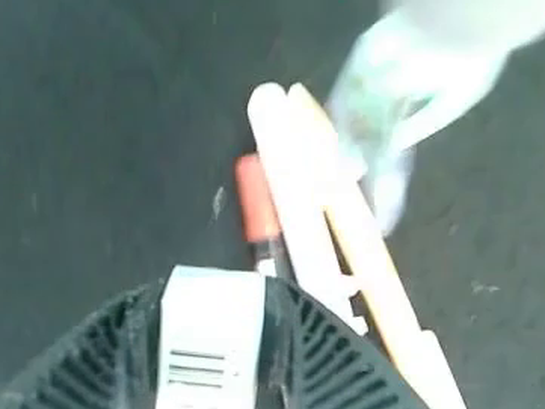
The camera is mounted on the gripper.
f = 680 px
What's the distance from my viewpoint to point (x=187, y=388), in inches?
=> 4.9 in.
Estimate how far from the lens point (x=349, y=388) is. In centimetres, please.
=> 10.2 cm.
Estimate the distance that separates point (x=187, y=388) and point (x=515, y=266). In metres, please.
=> 0.148 m.
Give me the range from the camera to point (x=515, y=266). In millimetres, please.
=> 234 mm.
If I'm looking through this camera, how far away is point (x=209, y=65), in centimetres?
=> 22.8 cm.
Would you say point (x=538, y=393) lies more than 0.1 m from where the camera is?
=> Yes.
